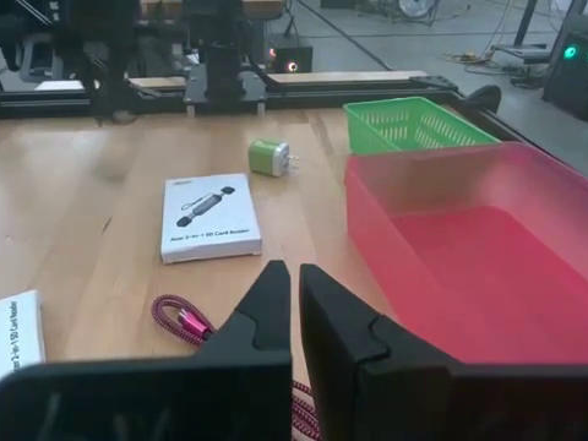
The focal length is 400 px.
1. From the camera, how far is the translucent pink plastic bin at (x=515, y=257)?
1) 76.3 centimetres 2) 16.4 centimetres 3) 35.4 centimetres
3)
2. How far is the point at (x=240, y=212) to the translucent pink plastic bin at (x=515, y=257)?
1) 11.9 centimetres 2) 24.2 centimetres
2)
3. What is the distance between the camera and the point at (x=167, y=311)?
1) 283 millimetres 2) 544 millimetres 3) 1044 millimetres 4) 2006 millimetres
1)
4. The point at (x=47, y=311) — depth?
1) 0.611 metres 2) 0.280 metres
2)
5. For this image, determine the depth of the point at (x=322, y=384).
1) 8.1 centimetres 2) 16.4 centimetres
1)
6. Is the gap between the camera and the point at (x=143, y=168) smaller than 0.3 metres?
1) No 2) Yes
1)
